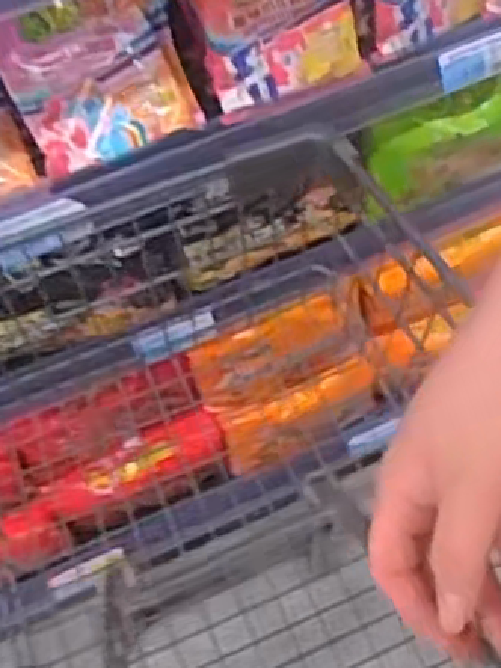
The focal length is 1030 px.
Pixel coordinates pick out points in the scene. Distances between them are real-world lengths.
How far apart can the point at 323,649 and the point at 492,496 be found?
0.502 metres

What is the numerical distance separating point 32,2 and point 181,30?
0.701 feet

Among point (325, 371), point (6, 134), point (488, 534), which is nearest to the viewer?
point (488, 534)

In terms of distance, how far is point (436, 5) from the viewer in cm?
79.6

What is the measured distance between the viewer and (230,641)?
870 mm

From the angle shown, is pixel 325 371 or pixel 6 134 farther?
pixel 325 371

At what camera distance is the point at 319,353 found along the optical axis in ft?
3.710

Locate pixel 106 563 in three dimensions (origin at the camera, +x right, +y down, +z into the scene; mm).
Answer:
(-159, 254, 1191)

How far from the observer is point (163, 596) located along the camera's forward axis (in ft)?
3.880

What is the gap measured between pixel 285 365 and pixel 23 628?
1.471 ft

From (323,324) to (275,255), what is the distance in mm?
128

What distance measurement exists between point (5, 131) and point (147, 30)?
0.130m

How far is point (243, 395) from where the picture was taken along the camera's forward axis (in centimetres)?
112.6

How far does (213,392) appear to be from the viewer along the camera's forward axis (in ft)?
3.574

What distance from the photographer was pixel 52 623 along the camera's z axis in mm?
1261

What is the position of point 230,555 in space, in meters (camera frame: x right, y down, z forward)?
(-0.021, 0.245, 1.175)

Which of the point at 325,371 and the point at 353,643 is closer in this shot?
the point at 353,643

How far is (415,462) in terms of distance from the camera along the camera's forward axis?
419mm

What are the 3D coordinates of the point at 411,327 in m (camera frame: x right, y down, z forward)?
(0.182, -0.007, 1.158)

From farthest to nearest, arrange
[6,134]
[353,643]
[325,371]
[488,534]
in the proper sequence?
[325,371], [353,643], [6,134], [488,534]

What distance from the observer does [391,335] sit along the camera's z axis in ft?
3.809

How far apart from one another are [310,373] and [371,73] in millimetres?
419

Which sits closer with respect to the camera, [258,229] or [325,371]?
[258,229]
